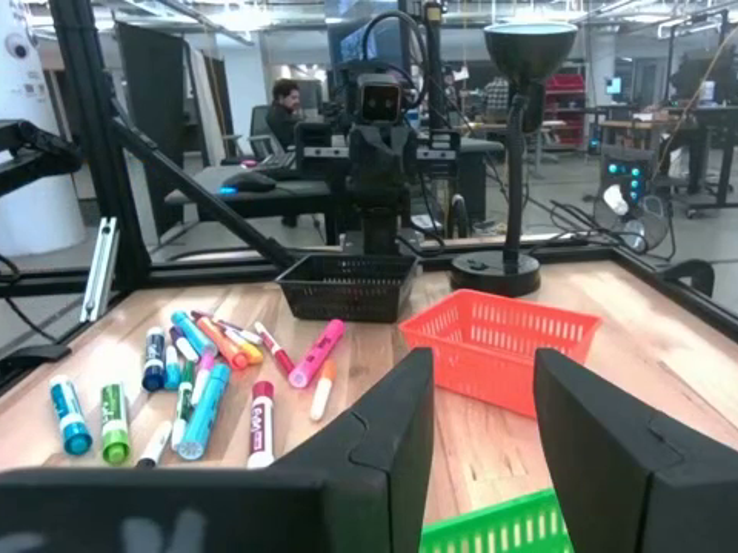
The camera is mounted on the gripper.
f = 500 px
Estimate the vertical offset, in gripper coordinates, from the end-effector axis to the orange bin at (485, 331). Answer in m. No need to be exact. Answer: down 0.18
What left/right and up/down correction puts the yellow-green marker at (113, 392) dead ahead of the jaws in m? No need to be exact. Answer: left 0.29, down 0.18
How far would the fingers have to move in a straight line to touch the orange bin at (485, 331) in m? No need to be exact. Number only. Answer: 0.41
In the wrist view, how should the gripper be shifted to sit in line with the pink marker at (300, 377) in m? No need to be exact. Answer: left 0.14, down 0.19
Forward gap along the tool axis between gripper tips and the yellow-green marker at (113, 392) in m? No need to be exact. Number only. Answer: 0.27
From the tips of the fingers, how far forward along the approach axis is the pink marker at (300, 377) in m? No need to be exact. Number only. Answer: 0.30
